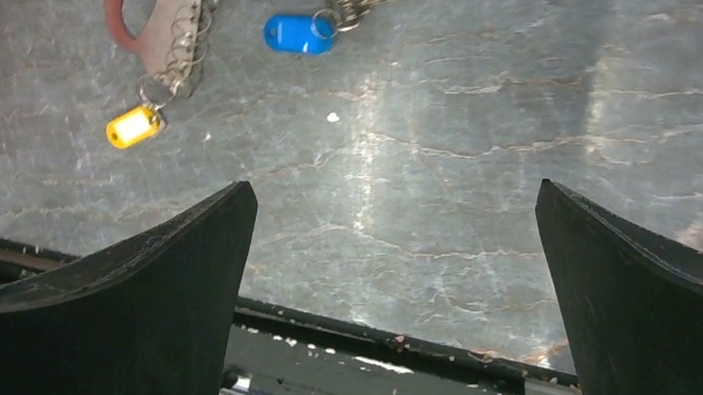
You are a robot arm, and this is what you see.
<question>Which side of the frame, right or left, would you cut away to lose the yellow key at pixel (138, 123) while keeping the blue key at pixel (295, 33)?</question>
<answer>Left.</answer>
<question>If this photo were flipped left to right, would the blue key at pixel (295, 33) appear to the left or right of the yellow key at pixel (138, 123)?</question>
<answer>Left.</answer>
